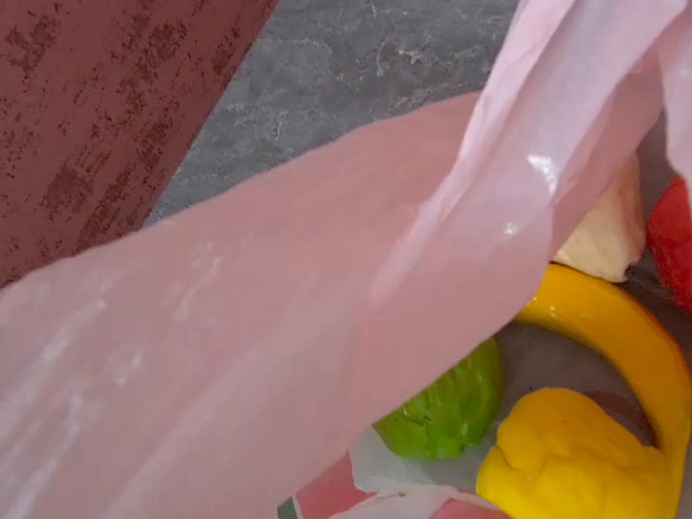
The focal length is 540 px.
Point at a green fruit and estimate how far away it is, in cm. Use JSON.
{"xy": [446, 409], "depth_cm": 22.8}
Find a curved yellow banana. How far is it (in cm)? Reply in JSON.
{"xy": [625, 335], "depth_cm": 23.5}
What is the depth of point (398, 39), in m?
0.380
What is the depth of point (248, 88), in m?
0.434
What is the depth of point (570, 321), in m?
0.247
